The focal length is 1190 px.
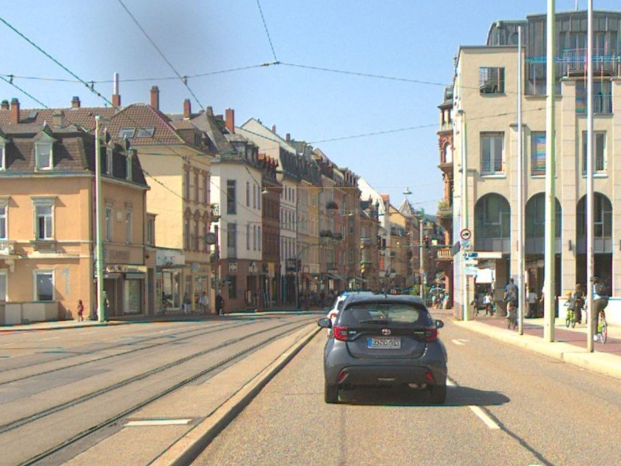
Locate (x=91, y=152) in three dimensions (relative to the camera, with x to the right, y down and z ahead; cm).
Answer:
(-1292, -449, 7182)

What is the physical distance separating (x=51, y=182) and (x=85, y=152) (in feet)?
8.48

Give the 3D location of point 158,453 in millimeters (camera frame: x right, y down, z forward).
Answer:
(-1357, 1881, 10678)

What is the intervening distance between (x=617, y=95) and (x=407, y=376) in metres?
53.4

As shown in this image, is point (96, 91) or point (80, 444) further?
point (96, 91)

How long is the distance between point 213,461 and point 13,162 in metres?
62.6

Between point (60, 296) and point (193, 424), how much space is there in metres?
58.6

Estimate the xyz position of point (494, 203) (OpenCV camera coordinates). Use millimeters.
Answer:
(10460, -1578, 67254)

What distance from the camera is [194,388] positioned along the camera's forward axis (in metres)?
18.3

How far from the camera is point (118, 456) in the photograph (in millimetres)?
10547

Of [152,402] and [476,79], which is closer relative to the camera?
[152,402]

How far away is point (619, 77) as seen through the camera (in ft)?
224

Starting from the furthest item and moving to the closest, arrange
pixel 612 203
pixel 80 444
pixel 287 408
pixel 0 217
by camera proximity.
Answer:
pixel 0 217, pixel 612 203, pixel 287 408, pixel 80 444

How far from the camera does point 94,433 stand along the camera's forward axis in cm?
1293

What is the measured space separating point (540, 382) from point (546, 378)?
39.2 inches

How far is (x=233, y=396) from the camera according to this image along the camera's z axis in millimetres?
16666

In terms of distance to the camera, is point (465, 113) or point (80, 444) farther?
point (465, 113)

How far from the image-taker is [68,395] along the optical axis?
1743 cm

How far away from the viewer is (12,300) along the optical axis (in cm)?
7073

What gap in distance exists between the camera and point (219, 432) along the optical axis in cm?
1302

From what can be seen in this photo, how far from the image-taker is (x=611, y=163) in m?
66.3

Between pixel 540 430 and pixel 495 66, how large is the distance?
5550 centimetres

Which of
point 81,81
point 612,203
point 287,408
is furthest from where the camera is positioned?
point 612,203
